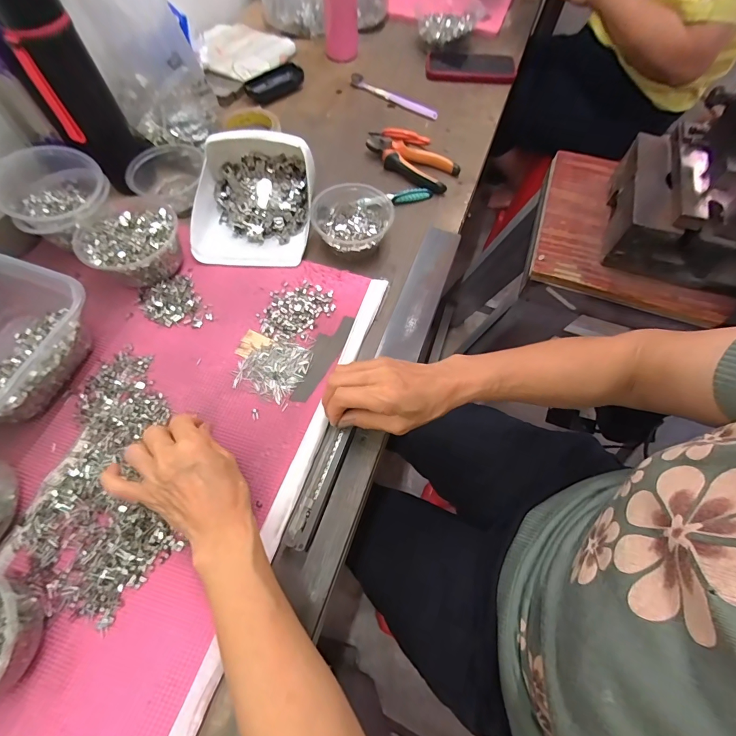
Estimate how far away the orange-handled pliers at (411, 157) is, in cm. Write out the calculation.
Opposite edges: (371, 134), (449, 165)
Real span parallel to the image plane ~ 13.3 cm
Span in the image = sqrt((449 - 371)**2 + (165 - 134)**2) = 84 px
Focal length ~ 380 px
Distance from the camera = focal length * real span / span in the image = 380 * 13.3 / 84 = 60.2 cm
